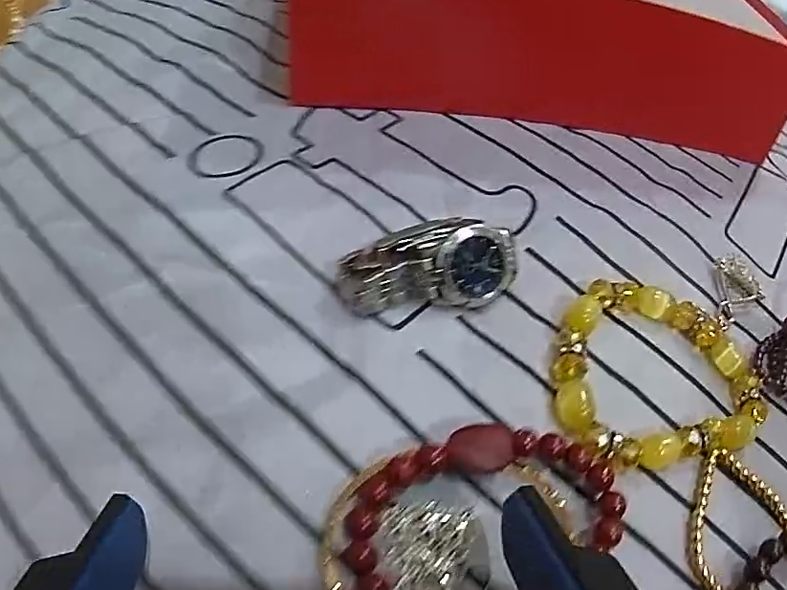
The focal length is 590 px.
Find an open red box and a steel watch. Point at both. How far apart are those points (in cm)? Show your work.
Open red box: pixel (521, 54), depth ~ 19.1 cm
Steel watch: pixel (430, 278), depth ~ 16.5 cm
Offset across the image ~ 9.9 cm
Depth offset = 19.1 - 16.5 = 2.6 cm
Total distance = sqrt(offset across the image**2 + depth offset**2) = sqrt(9.9**2 + 2.6**2) = 10.2 cm
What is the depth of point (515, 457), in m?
0.142
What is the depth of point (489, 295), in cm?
16.8
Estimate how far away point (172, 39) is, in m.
0.253
